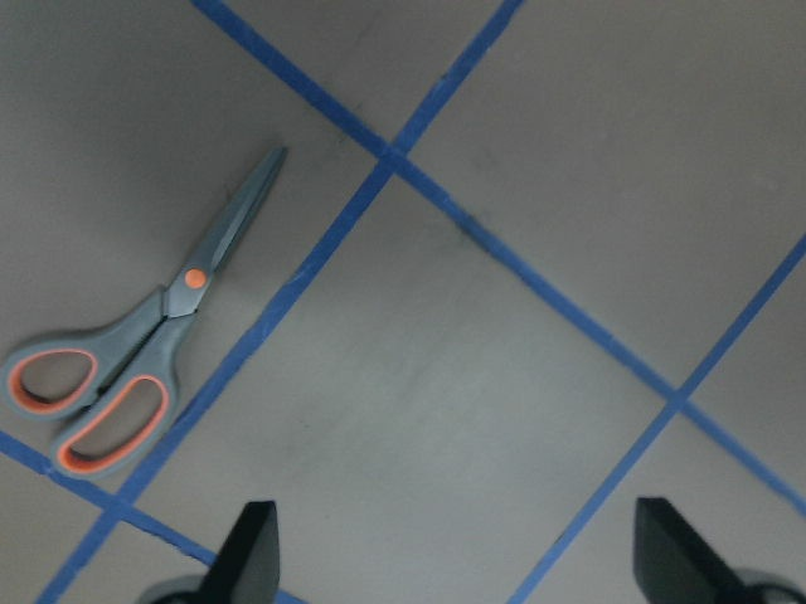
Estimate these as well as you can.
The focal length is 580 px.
Which vertical edge of the picture, left or right, is furthest from the handle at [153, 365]?
Answer:
right
Which side should I shove the handle from, left or right, so it slides out of the frame across the more distant side edge?
Answer:
left
Suppose the picture is shown in a mirror. Does the scissors then appear on the right?
Answer:
yes
